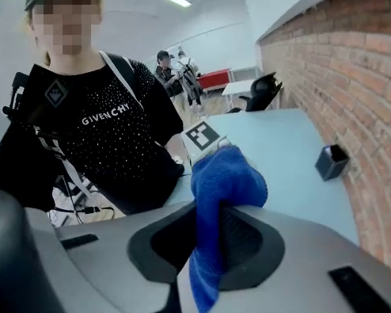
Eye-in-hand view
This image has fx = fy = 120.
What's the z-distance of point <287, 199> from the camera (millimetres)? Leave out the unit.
379
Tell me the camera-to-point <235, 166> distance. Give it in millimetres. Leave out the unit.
106
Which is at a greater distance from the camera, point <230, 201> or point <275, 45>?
point <275, 45>
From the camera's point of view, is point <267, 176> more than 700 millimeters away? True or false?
False.
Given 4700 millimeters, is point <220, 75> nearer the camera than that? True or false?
True.
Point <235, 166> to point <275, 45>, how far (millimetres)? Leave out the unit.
1977
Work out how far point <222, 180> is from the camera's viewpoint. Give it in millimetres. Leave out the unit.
98
